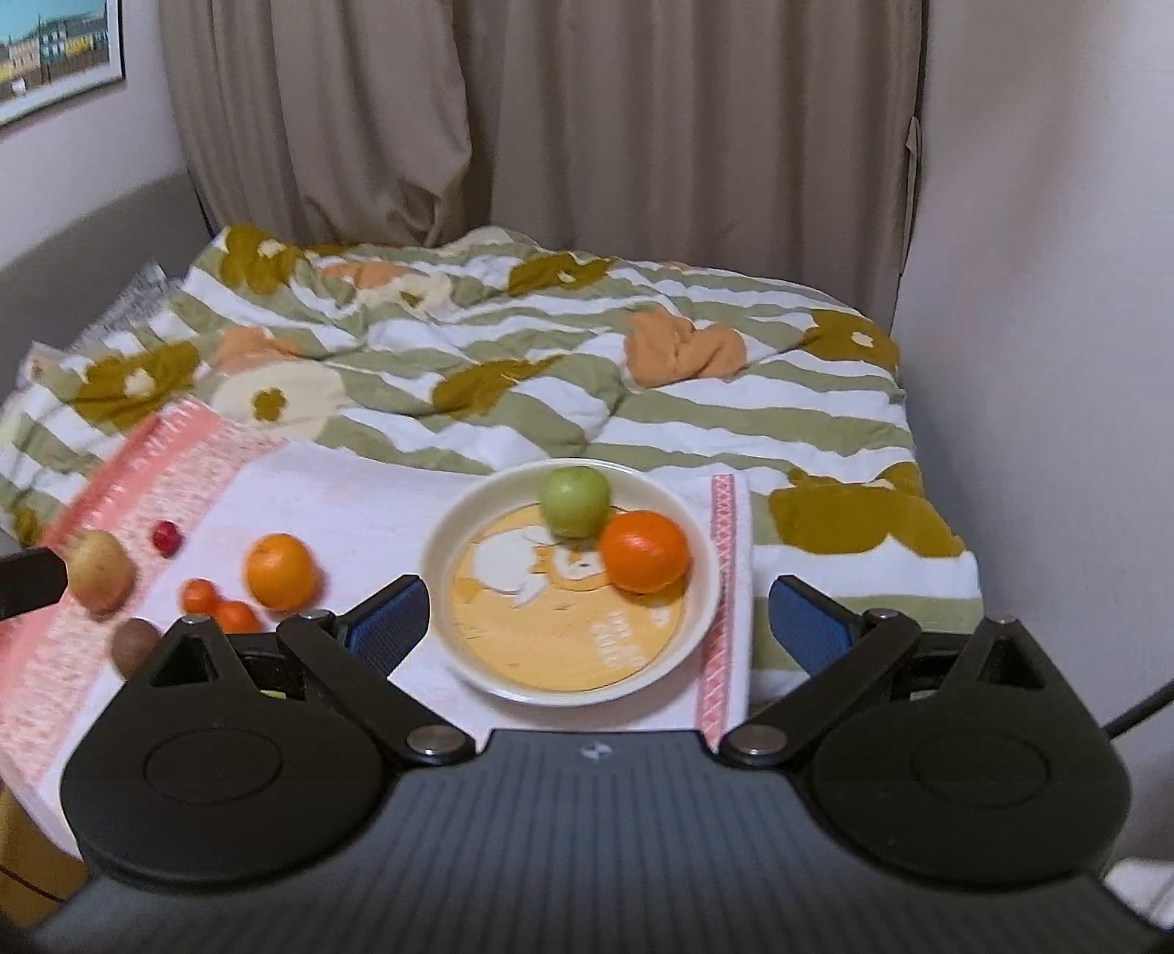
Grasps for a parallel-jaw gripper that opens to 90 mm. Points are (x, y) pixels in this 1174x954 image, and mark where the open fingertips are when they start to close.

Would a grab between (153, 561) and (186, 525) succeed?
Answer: Yes

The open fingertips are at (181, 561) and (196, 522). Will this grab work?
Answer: No

